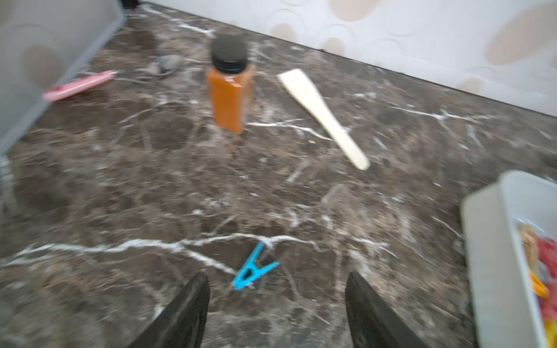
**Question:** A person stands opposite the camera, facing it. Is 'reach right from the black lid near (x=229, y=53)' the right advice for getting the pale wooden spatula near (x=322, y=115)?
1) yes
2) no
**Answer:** 2

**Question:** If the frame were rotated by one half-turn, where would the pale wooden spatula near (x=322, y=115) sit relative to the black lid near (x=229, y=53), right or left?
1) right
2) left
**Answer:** 2

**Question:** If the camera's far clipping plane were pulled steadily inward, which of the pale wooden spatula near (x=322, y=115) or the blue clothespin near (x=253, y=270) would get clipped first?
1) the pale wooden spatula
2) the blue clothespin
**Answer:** 1

